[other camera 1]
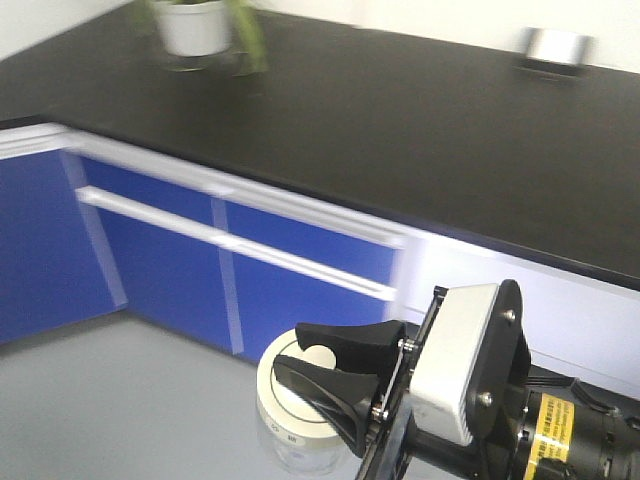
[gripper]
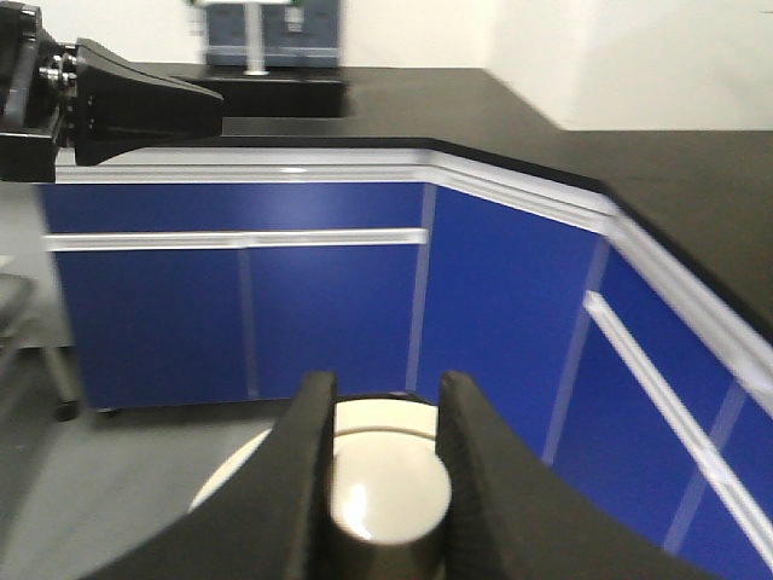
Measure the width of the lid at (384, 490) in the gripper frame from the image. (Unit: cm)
1.8cm
